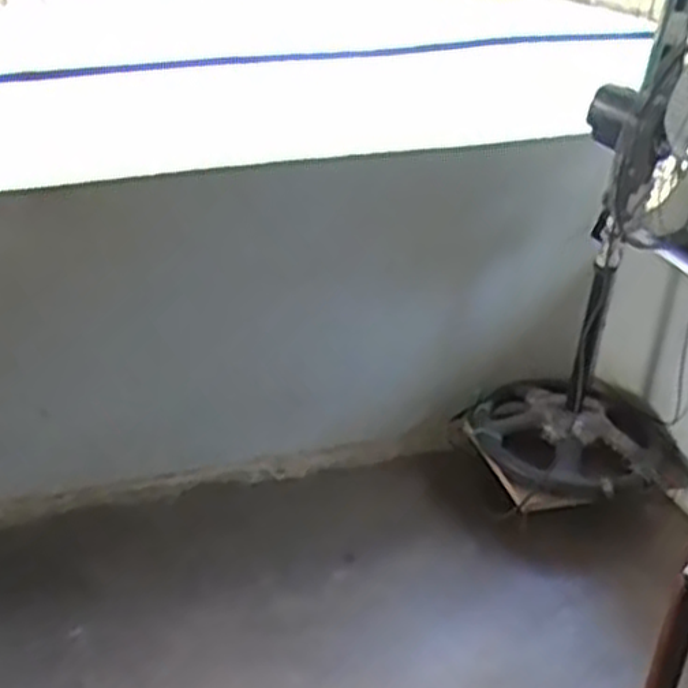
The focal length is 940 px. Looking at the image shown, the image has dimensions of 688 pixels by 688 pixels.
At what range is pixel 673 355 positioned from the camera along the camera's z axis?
2064 mm

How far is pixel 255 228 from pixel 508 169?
0.589 metres

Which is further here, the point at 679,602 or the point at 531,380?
the point at 531,380

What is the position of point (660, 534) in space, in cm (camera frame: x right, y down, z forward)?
(69.7, 42.0, 209.7)

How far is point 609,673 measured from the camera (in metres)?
1.707

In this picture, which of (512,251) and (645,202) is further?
(512,251)

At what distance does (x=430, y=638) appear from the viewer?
172.8cm

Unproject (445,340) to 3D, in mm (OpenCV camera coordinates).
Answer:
(241, -8, 2225)

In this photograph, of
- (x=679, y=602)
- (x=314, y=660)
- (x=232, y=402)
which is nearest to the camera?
(x=679, y=602)

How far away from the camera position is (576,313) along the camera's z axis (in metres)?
2.116

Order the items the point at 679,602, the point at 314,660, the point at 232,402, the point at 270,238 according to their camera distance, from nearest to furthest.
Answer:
the point at 679,602, the point at 314,660, the point at 270,238, the point at 232,402

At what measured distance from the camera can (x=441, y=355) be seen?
223.8 cm

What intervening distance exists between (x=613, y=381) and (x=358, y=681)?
3.286 feet

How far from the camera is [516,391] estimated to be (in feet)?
7.125

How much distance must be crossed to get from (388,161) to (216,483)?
788mm

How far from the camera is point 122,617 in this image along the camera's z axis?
1.695m

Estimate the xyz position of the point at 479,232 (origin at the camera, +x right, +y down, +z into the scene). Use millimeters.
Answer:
(305, -251, 2110)

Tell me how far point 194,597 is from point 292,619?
0.189 meters

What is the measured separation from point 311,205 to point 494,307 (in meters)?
0.569

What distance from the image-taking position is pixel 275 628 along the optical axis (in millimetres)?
1735

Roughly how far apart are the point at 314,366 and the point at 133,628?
2.328 ft

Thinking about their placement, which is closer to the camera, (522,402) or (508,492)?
(508,492)

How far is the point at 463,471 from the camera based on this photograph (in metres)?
2.074
